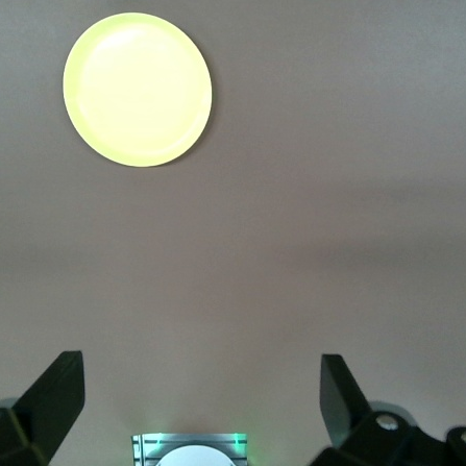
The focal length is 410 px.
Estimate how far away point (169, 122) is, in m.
0.53
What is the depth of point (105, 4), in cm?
48.8
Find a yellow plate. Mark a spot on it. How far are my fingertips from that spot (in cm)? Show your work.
Where the fingertips would meet: pixel (206, 364), depth ≈ 16.4 cm
Yellow plate: pixel (137, 75), depth ≈ 50.9 cm
Forward = object depth − fingertip depth = 50.9 − 16.4 = 34.5 cm
Right of the fingertips ≈ -11.1 cm
Down from the fingertips ≈ -23.9 cm
Distance = √(forward² + right² + down²) = √(34.5² + (-11.1)² + (-23.9)²) = 43.4 cm
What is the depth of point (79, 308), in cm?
60.4
